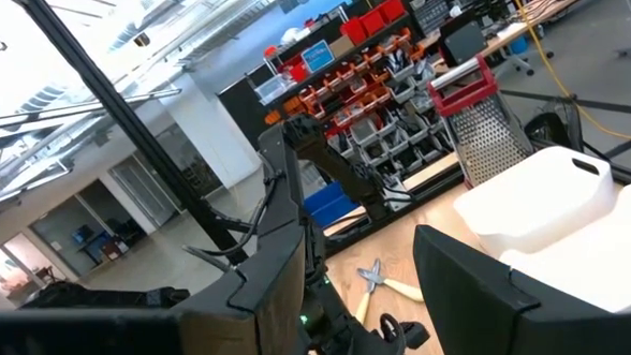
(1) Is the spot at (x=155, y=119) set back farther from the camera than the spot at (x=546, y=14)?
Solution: yes
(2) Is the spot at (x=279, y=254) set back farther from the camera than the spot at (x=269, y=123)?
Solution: no
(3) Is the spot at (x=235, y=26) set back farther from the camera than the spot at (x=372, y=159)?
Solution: yes
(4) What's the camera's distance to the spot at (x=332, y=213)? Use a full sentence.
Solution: From where the picture was taken, the spot at (x=332, y=213) is about 2.60 meters away.
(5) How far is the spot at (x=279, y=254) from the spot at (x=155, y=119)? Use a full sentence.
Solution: The real-world distance between the spot at (x=279, y=254) and the spot at (x=155, y=119) is approximately 5.63 meters.
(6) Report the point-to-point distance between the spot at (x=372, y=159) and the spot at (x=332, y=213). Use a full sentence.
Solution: The actual distance between the spot at (x=372, y=159) and the spot at (x=332, y=213) is close to 0.51 meters.
